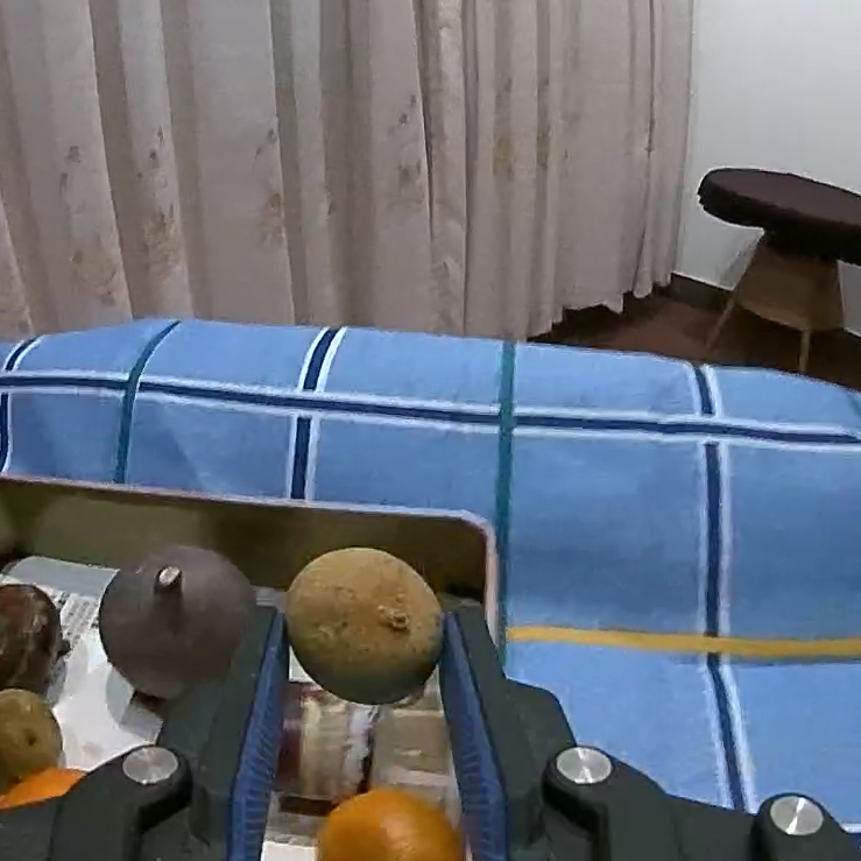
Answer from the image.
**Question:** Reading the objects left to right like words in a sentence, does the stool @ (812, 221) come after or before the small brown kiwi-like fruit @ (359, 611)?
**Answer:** after

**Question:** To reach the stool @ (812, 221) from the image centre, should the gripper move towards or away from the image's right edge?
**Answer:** towards

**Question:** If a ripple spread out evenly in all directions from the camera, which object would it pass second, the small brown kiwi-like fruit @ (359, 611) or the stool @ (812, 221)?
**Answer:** the stool

